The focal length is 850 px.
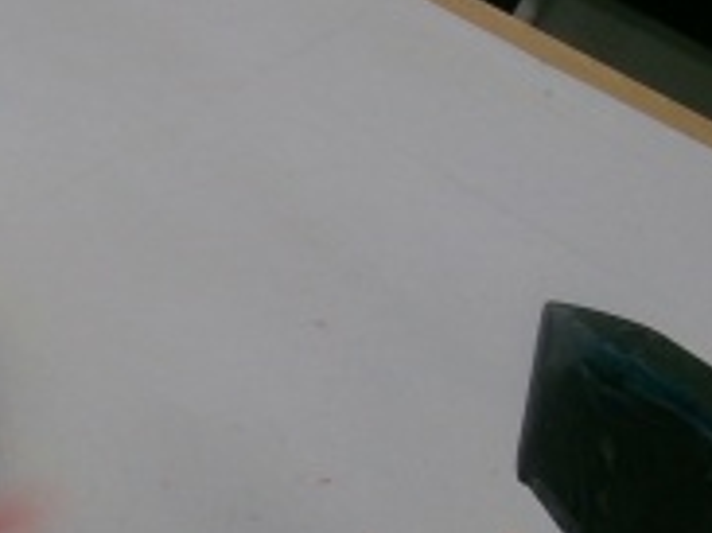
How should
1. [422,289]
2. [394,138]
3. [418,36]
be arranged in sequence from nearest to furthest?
[422,289], [394,138], [418,36]

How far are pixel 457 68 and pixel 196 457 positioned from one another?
0.266 metres

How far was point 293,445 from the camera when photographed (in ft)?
0.665

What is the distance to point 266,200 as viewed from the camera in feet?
0.895

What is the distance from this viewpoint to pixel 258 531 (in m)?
0.181

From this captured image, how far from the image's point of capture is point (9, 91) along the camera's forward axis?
0.264 m

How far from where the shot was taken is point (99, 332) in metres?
0.204

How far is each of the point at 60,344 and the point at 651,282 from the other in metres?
0.220

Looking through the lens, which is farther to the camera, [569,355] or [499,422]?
[499,422]

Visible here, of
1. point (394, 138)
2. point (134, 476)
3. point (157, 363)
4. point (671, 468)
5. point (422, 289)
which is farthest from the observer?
point (394, 138)

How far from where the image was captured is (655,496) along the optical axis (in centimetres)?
8.5

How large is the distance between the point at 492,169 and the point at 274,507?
0.641ft

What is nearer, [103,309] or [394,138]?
[103,309]

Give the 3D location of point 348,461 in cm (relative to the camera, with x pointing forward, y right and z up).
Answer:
(20.7, -0.2, -4.7)

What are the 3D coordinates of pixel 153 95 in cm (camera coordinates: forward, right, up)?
(29.4, -7.1, 6.0)

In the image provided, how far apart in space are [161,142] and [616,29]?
1.567 meters

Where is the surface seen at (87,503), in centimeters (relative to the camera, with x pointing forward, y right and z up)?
(16.7, -5.6, -5.0)

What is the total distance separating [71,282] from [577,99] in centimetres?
28.9

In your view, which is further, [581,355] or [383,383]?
[383,383]

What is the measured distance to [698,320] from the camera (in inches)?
12.67

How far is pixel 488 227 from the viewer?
12.30 inches

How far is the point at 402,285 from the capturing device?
0.880 ft

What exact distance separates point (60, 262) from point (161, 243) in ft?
0.106
